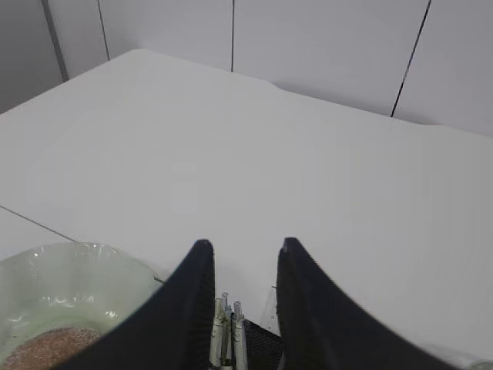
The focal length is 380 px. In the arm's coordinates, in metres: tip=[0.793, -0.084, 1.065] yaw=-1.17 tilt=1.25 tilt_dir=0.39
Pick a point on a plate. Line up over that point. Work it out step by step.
Plate: pixel (68, 285)
Spot straight below the gripper: below the image
Offset right in the image ≈ -0.185 m
Offset up in the image ≈ 0.168 m
Image right, in the arm's axes = (cos(yaw), sin(yaw)) = (cos(-1.17), sin(-1.17)) = (0.390, -0.921)
Image up, in the arm's axes = (-sin(yaw), cos(yaw)) = (0.921, 0.390)
Move = offset right * image right + offset up * image up = -0.185 * (0.390, -0.921) + 0.168 * (0.921, 0.390) = (0.083, 0.236) m
Goal = tip + move = (0.793, -0.084) + (0.083, 0.236) = (0.876, 0.152) m
Length of the move = sqrt(0.083^2 + 0.236^2) = 0.250 m
Already lined up (within 0.02 m)? 0.250 >= 0.02, so no
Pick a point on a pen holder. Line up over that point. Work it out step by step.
Pen holder: pixel (258, 339)
Spot straight below the gripper: below the image
Offset right in the image ≈ 0.025 m
Offset up in the image ≈ 0.067 m
Image right, in the arm's axes = (cos(yaw), sin(yaw)) = (cos(-1.17), sin(-1.17)) = (0.390, -0.921)
Image up, in the arm's axes = (-sin(yaw), cos(yaw)) = (0.921, 0.390)
Move = offset right * image right + offset up * image up = 0.025 * (0.390, -0.921) + 0.067 * (0.921, 0.390) = (0.071, 0.003) m
Goal = tip + move = (0.793, -0.084) + (0.071, 0.003) = (0.864, -0.081) m
Length of the move = sqrt(0.071^2 + 0.003^2) = 0.071 m
Already lined up (within 0.02 m)? 0.071 >= 0.02, so no
